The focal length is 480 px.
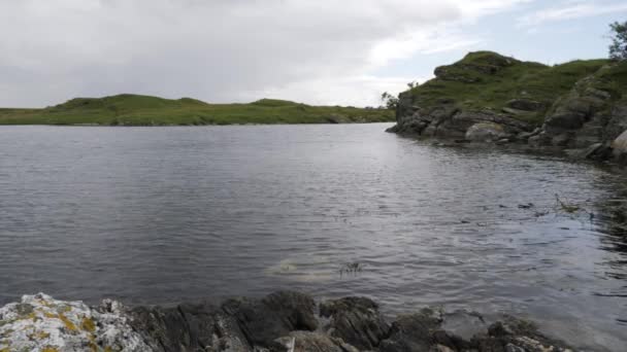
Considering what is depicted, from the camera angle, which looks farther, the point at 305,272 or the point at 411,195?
the point at 411,195

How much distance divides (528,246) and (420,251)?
5.58 meters

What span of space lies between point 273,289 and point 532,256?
40.6 ft

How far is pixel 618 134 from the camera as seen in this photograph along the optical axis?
196 feet

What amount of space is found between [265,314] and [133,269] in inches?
341

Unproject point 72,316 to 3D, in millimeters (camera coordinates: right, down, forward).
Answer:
(-5336, 3119, 10531)

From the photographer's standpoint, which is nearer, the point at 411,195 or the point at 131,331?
the point at 131,331

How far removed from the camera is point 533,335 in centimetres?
1380

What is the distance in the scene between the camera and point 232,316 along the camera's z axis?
1416 centimetres

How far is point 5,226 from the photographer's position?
27.4 m

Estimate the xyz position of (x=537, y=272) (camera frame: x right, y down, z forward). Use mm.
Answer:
(9454, 4064, 20031)

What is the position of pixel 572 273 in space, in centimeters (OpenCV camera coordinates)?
(1080, 406, 1980)

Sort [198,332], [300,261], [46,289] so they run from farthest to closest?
[300,261] → [46,289] → [198,332]

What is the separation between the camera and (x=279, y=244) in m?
24.3

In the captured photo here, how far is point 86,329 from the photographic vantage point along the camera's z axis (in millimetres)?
10406

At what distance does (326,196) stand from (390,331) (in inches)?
970

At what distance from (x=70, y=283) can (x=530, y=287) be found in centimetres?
1796

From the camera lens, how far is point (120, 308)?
1209cm

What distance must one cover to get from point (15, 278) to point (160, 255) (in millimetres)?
5772

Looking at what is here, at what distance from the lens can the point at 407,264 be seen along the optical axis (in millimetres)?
21250

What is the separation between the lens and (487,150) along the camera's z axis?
74250 mm

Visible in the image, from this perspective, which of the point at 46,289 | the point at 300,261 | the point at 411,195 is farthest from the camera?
the point at 411,195

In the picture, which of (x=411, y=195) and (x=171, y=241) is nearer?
(x=171, y=241)
